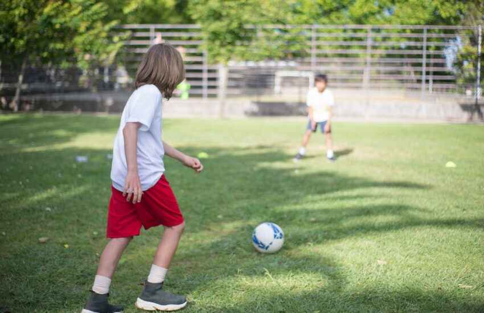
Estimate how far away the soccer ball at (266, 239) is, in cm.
384.8
